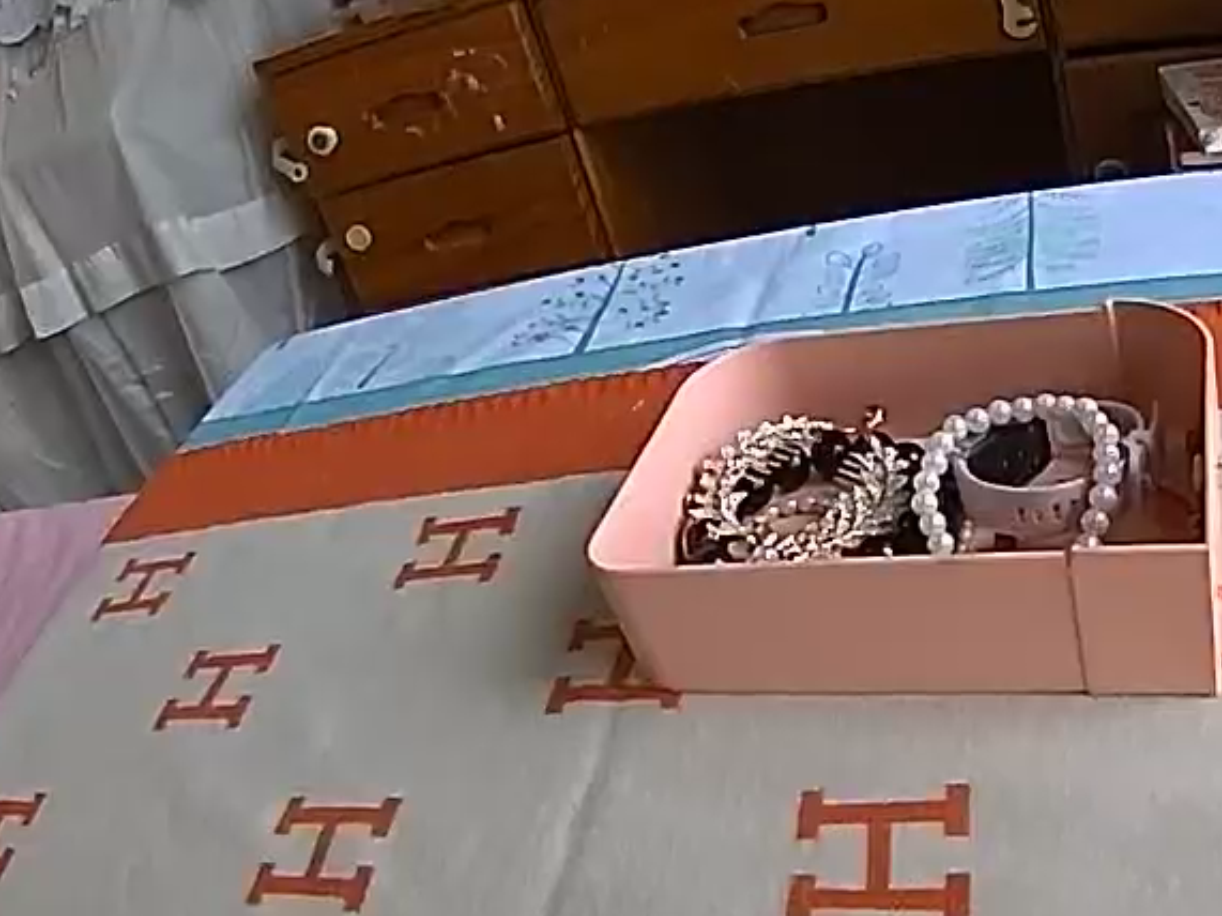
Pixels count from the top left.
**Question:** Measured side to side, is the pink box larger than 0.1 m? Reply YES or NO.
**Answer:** YES

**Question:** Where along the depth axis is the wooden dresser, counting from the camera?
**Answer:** roughly 1.120 m

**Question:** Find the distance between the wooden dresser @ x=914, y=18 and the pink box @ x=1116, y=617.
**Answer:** roughly 0.984 m

